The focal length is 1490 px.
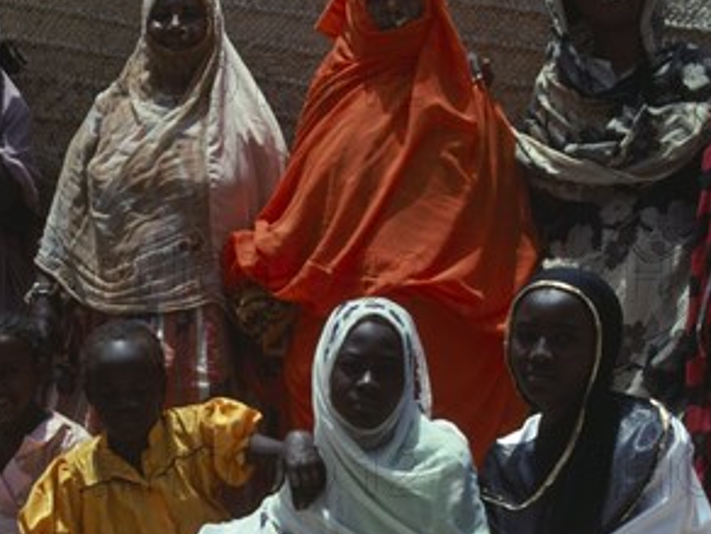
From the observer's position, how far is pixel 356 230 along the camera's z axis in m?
4.13

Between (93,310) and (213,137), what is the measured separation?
62 centimetres

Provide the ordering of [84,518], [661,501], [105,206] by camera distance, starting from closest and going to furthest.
1. [661,501]
2. [84,518]
3. [105,206]

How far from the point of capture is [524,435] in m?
3.33

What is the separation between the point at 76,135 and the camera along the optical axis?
15.2ft

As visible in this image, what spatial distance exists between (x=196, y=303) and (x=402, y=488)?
123 centimetres

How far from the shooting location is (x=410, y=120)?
13.8 feet

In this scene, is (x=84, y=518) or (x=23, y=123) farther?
(x=23, y=123)

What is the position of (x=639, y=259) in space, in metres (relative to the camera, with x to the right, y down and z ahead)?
(0.77, -0.02, 4.06)

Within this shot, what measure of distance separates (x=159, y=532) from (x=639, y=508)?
4.01 feet

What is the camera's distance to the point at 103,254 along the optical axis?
434 cm

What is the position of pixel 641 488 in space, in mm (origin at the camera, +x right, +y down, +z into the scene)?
(590, 457, 3066)

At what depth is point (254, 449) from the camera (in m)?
3.62

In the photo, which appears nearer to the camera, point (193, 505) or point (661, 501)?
point (661, 501)

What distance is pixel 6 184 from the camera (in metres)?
4.48

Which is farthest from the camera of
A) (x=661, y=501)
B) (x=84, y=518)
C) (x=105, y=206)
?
(x=105, y=206)

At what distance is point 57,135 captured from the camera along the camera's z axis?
16.8ft

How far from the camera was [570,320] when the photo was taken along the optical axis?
3143 millimetres

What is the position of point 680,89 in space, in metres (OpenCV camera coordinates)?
(0.89, -0.49, 4.13)

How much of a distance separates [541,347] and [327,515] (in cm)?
61

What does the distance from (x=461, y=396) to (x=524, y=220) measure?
1.76ft

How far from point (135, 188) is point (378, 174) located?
713mm
